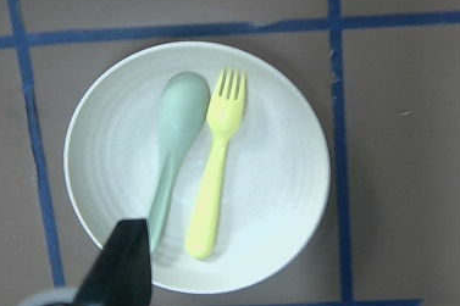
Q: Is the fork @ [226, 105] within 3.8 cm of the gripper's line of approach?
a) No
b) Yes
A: a
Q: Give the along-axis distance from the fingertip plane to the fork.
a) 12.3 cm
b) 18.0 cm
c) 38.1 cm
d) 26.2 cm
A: d
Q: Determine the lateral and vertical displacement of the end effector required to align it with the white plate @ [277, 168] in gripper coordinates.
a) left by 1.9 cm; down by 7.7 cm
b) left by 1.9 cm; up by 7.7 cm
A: a
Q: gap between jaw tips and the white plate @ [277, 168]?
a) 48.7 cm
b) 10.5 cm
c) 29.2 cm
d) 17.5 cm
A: c
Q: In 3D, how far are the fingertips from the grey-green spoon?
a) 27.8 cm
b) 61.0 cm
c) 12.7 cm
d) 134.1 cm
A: a
